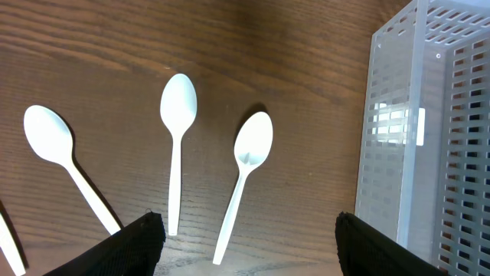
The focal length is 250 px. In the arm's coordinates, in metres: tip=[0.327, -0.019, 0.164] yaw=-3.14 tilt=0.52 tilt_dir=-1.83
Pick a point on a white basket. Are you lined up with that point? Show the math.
White basket: pixel (423, 200)
Going straight down, the gripper lands at: (221, 177)
Gap right in the picture ≈ 0.245 m
Gap up in the picture ≈ -0.029 m
Picture right, in the arm's axes = (cos(yaw), sin(yaw)) = (cos(-3.14), sin(-3.14)) = (-1.000, -0.002)
Picture up, in the arm's axes = (-sin(yaw), cos(yaw)) = (0.002, -1.000)
Move = gap right × picture right + gap up × picture up = 0.245 × (-1.000, -0.002) + (-0.029) × (0.002, -1.000) = (-0.245, 0.029) m
Goal = tip + move = (0.327, -0.019) + (-0.245, 0.029) = (0.082, 0.010) m
Distance to move = √((-0.245)² + 0.029²) = 0.247 m
Lined up (within 0.02 m)? 0.247 ≥ 0.02, so no
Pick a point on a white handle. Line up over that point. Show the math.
White handle: pixel (93, 198)
Going straight down, the gripper lands at: (221, 177)
Gap right in the picture ≈ -0.130 m
Gap up in the picture ≈ -0.022 m
Picture right, in the arm's axes = (cos(yaw), sin(yaw)) = (cos(-3.14), sin(-3.14)) = (-1.000, -0.002)
Picture up, in the arm's axes = (-sin(yaw), cos(yaw)) = (0.002, -1.000)
Move = gap right × picture right + gap up × picture up = -0.130 × (-1.000, -0.002) + (-0.022) × (0.002, -1.000) = (0.130, 0.022) m
Goal = tip + move = (0.327, -0.019) + (0.130, 0.022) = (0.457, 0.003) m
Distance to move = √(0.130² + 0.022²) = 0.132 m
Lined up before moving (within 0.02 m)? 0.132 ≥ 0.02, so no
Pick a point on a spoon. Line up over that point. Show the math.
Spoon: pixel (47, 129)
Going straight down, the gripper lands at: (221, 177)
Gap right in the picture ≈ -0.174 m
Gap up in the picture ≈ 0.047 m
Picture right, in the arm's axes = (cos(yaw), sin(yaw)) = (cos(-3.14), sin(-3.14)) = (-1.000, -0.002)
Picture up, in the arm's axes = (-sin(yaw), cos(yaw)) = (0.002, -1.000)
Move = gap right × picture right + gap up × picture up = -0.174 × (-1.000, -0.002) + 0.047 × (0.002, -1.000) = (0.174, -0.047) m
Goal = tip + move = (0.327, -0.019) + (0.174, -0.047) = (0.501, -0.066) m
Distance to move = √(0.174² + (-0.047)²) = 0.180 m
Lined up before moving (within 0.02 m)? 0.180 ≥ 0.02, so no
